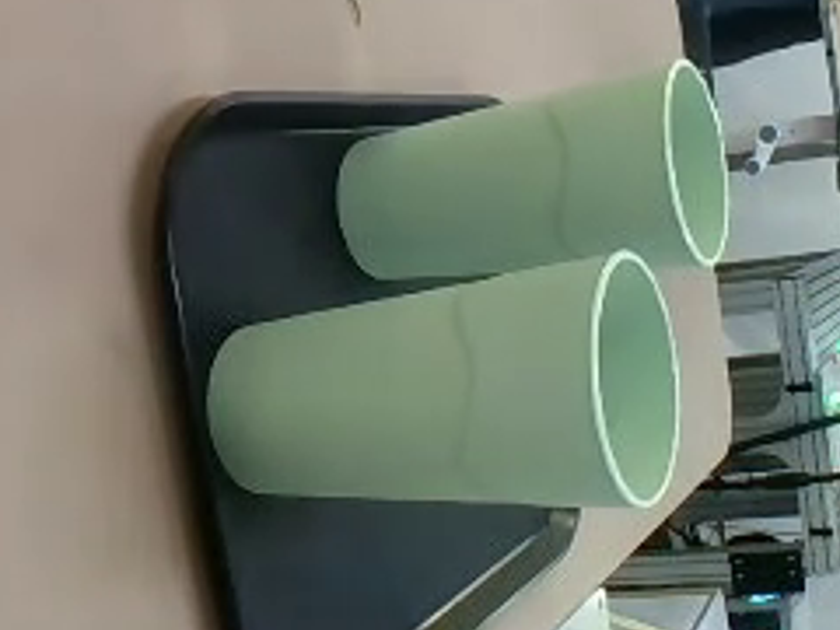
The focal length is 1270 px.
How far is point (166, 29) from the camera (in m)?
0.448
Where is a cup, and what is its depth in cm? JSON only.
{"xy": [607, 166], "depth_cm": 48.0}
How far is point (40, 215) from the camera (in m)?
0.377
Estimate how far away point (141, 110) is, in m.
0.433
